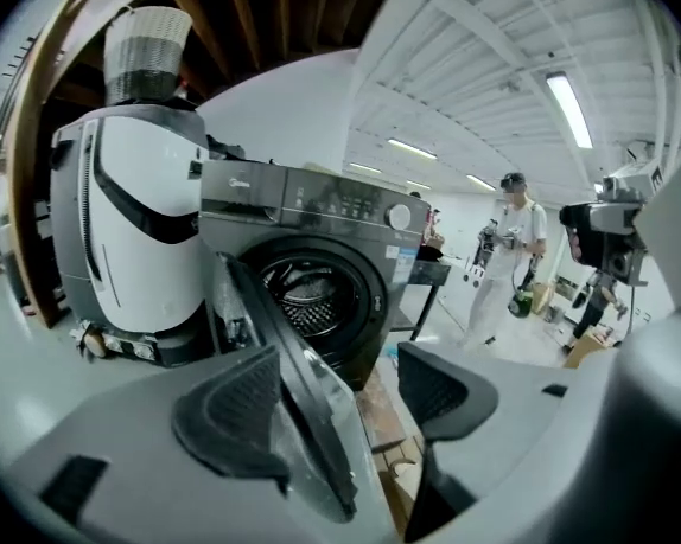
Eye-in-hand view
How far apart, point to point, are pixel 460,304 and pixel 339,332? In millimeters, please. approx 2537mm
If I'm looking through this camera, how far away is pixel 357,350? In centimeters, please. Around 62cm.
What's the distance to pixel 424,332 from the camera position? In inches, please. Around 75in.
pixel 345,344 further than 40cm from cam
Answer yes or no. yes
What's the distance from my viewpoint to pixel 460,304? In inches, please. The camera is 94in from pixel 460,304.
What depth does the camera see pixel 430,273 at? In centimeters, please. Depth: 102cm.
